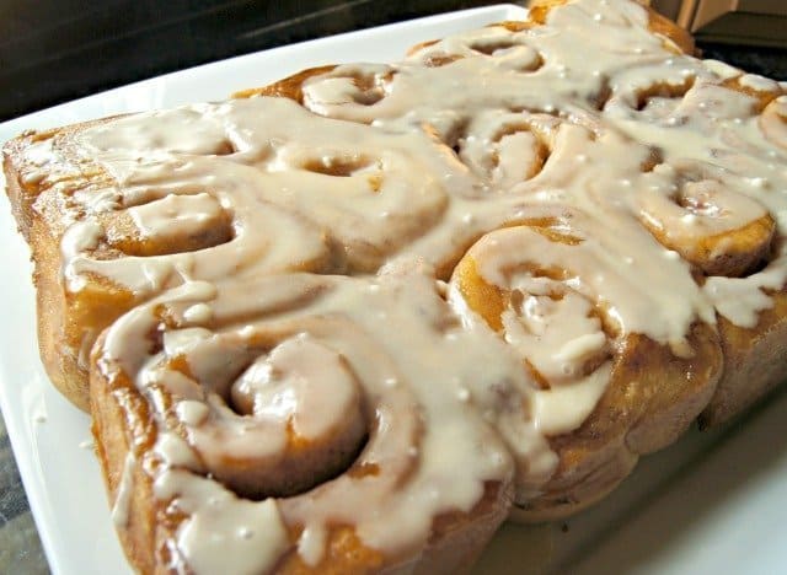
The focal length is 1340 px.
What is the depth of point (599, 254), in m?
0.412
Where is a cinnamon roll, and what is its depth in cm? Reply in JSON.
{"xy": [587, 355], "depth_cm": 38.2}
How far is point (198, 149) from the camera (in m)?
0.438
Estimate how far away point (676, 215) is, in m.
0.434
